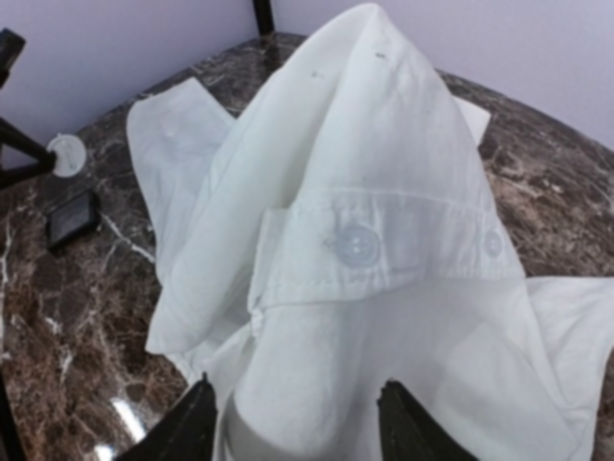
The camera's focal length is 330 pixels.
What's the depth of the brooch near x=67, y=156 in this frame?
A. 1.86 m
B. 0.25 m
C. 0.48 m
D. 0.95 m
B
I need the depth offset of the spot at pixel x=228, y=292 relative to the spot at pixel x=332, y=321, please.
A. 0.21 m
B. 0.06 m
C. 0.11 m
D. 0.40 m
B
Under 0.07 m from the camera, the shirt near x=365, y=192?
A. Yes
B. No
B
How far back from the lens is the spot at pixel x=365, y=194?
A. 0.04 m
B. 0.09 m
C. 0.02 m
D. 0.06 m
B
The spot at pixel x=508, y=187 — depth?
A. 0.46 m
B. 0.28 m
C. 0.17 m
B
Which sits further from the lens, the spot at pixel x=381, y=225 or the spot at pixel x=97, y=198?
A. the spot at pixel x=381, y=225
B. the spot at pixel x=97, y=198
B
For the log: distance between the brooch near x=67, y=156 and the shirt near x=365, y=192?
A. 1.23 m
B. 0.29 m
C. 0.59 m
B
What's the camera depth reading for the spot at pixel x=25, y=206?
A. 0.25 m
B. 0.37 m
B
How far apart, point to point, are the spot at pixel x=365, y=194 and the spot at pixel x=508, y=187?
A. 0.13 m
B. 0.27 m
B
